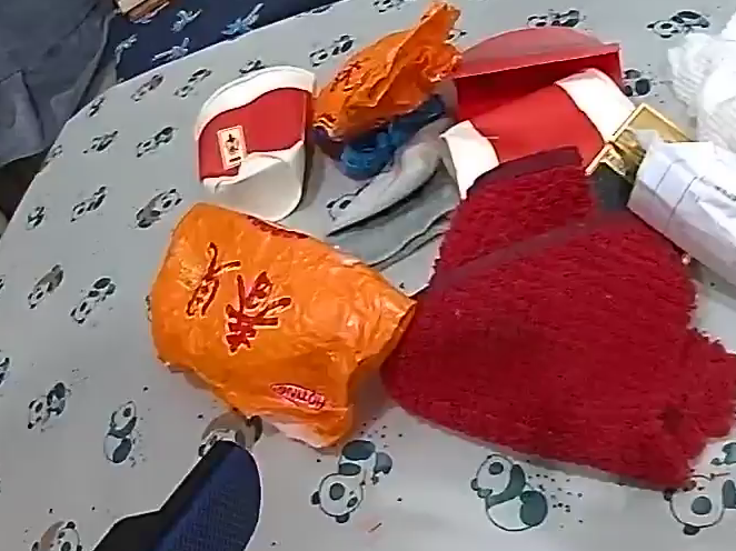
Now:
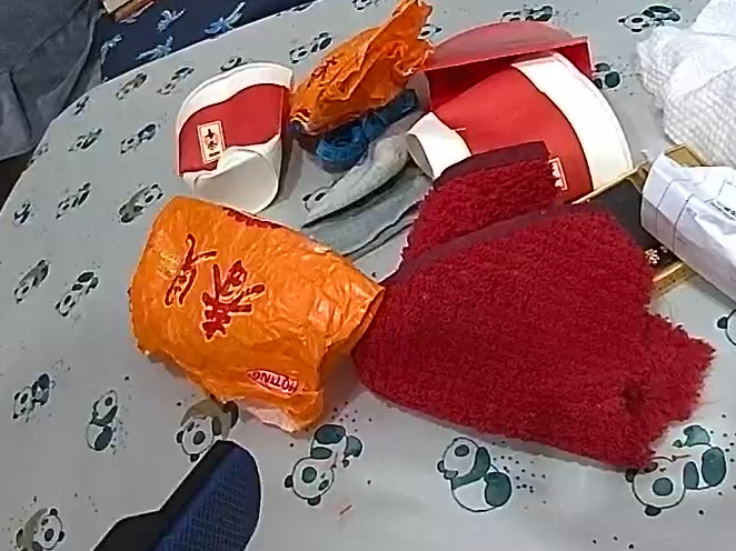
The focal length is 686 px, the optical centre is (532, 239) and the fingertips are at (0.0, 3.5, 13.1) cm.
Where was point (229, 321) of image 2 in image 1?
[254, 335]
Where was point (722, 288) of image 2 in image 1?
out of view
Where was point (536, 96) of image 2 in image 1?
[567, 104]
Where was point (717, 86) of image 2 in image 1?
out of view
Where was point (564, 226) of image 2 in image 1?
[602, 240]
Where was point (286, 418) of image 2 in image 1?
[313, 433]
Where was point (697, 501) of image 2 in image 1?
out of view
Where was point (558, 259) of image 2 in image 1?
[595, 276]
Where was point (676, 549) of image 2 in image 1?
out of view
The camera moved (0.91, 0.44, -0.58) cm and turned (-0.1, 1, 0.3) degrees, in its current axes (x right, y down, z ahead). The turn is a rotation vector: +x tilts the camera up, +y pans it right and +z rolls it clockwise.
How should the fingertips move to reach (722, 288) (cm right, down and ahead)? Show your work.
Same point in image 1: out of view, so can't triangulate
Estimated depth: about 25.6 cm
Right of the camera: about 7.3 cm
Down from the camera: about 1.9 cm
From the fingertips = (right, down, depth) - fingertips = (7.3, 1.9, 25.6) - (0.0, 3.5, 13.1) = (7.3, -1.6, 12.5) cm
Between the fingers? no
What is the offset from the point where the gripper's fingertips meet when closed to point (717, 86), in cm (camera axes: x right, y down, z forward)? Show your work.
Same point in image 1: out of view, so can't triangulate
Estimated depth: about 30.9 cm
Right of the camera: about 8.7 cm
Down from the camera: about -7.2 cm
From the fingertips = (right, down, depth) - fingertips = (8.7, -7.2, 30.9) - (0.0, 3.5, 13.1) = (8.7, -10.7, 17.8) cm
Between the fingers? no
